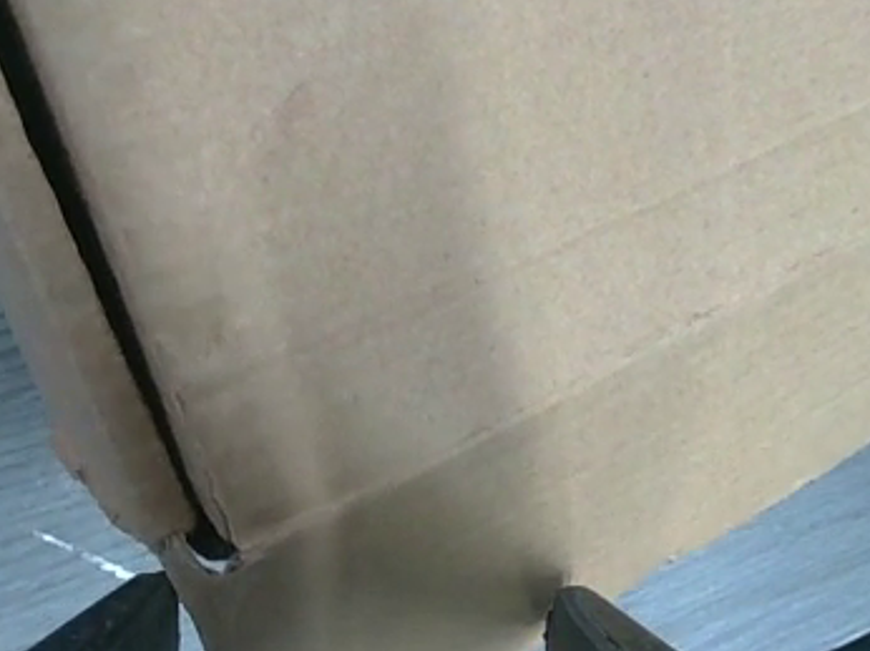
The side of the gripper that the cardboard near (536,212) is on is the right.
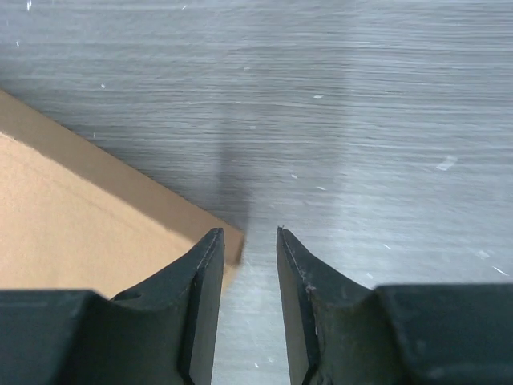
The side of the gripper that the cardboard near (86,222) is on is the left.
